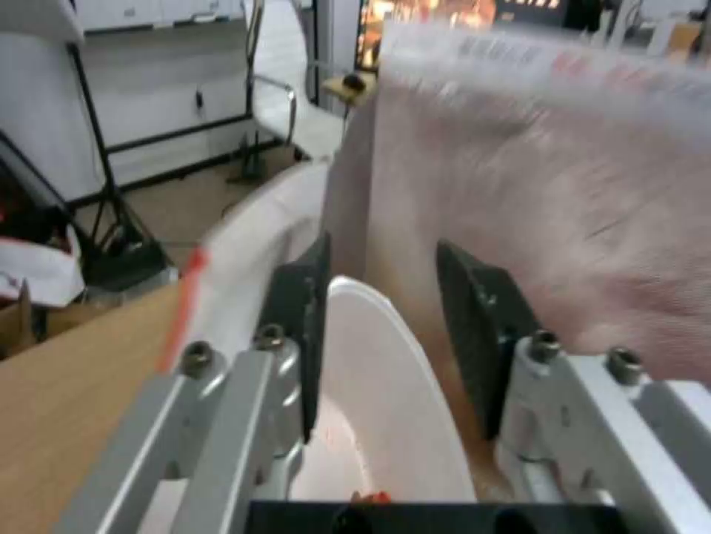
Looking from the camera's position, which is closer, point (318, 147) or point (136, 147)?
point (318, 147)

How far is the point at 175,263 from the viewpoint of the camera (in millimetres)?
2069

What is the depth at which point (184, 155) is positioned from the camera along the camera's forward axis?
2746 mm

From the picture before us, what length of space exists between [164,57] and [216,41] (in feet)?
1.294

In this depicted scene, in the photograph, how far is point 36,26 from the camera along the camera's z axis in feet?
3.883

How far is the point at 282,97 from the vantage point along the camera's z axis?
6.950ft

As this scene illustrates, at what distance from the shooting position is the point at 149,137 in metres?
2.545

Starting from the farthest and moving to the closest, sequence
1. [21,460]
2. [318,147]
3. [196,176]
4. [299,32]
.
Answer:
1. [196,176]
2. [299,32]
3. [318,147]
4. [21,460]

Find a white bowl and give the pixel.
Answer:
[378,401]

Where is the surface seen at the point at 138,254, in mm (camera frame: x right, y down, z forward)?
(-1130, -51, 1867)

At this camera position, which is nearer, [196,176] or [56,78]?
[56,78]

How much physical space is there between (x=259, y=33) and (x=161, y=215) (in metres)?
1.123

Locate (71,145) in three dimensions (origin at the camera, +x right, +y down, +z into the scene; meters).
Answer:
(-1.816, -0.581, 2.275)

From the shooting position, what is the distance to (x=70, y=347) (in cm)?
51.1

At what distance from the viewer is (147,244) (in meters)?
1.952

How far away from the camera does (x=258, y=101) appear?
212.2cm

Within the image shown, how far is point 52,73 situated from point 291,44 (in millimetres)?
1411

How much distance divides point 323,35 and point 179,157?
141.2 cm
